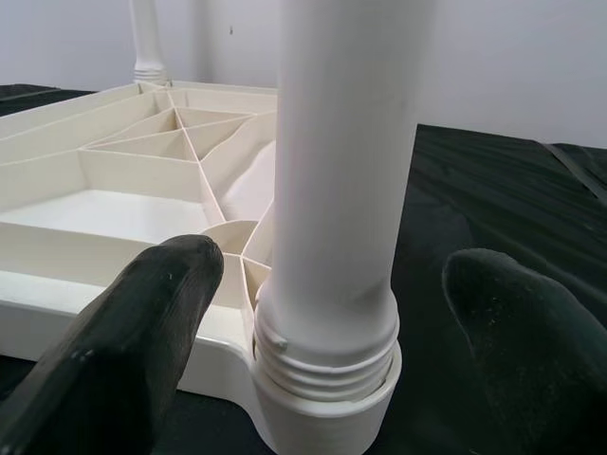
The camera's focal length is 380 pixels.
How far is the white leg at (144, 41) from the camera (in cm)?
48.6
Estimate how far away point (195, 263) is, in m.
0.081
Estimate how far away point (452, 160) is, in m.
0.459
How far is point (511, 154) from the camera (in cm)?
49.3
